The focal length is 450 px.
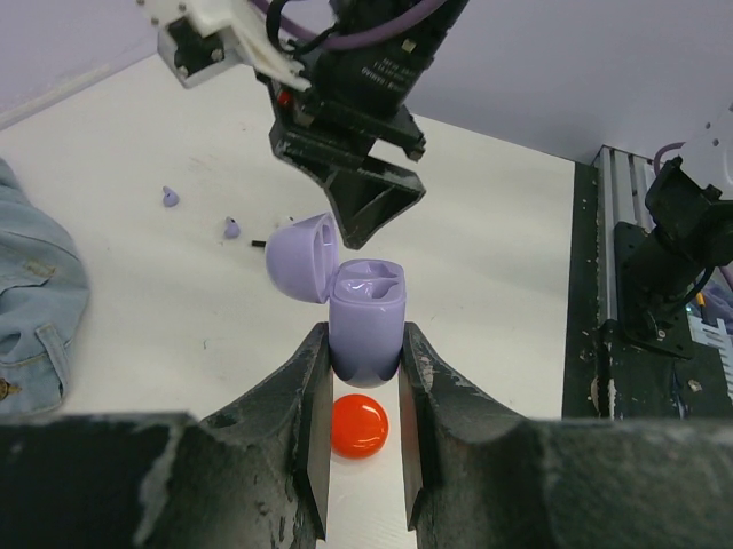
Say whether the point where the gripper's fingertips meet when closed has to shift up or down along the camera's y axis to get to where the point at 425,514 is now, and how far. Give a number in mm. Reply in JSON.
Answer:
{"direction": "down", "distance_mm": 25}

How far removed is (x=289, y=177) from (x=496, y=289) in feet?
0.93

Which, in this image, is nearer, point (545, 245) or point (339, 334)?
point (339, 334)

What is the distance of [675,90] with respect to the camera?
0.64m

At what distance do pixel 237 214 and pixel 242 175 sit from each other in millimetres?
73

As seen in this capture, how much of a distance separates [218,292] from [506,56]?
560 mm

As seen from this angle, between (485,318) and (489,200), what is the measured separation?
0.20 metres

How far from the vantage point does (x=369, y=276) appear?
0.407 feet

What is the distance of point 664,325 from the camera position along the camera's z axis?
45.2 centimetres

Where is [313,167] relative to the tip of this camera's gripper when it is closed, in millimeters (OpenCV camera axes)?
(-32, -79, 104)

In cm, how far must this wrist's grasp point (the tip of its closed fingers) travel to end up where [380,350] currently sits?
3.5

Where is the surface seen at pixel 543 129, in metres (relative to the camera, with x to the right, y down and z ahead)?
(0.282, -0.239, 0.737)

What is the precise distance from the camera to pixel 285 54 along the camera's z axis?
9.28 inches

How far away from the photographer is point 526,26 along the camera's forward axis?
2.118ft

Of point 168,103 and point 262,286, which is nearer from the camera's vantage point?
point 262,286

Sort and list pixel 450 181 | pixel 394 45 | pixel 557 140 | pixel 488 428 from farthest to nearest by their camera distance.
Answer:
pixel 557 140
pixel 450 181
pixel 394 45
pixel 488 428

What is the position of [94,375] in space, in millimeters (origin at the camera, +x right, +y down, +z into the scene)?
(-220, 81, 348)

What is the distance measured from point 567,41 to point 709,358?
47.0 cm

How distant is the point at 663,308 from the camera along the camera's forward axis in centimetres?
46.8

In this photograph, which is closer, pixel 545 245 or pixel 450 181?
pixel 545 245

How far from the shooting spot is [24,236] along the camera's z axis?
36.9 cm

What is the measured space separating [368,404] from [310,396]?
0.883 ft

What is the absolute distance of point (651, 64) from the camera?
2.059ft

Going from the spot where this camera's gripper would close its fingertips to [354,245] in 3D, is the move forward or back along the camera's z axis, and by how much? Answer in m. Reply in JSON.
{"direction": "forward", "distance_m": 0.181}

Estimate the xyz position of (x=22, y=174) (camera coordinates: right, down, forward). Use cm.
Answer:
(-39.3, -11.1, 49.4)

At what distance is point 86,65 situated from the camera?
63.2cm

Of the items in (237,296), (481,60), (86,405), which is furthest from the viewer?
(481,60)
